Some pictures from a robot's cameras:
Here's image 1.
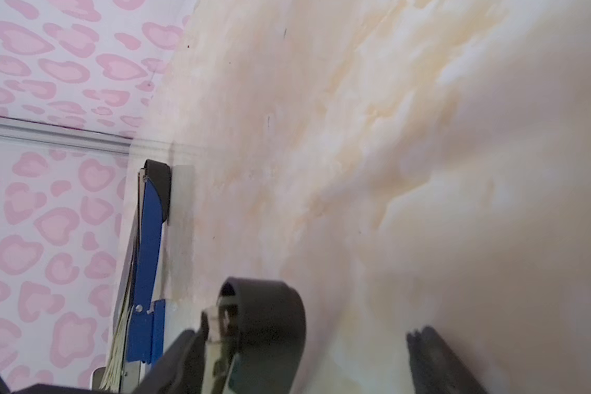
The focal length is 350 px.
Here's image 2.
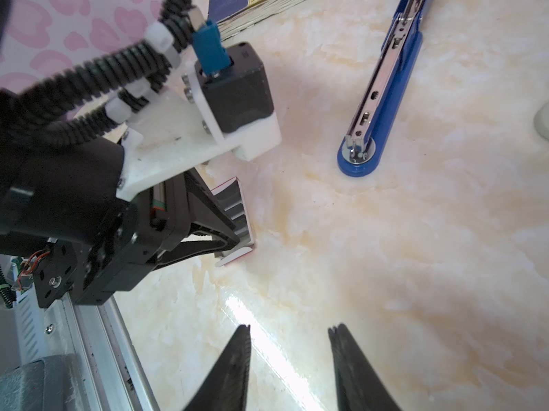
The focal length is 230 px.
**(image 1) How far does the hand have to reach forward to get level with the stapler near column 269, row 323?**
Around 0.6 inches to go.

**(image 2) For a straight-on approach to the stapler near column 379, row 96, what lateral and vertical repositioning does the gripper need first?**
Adjust 3.1 inches right and 3.0 inches up.

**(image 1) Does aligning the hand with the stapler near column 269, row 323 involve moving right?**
No.

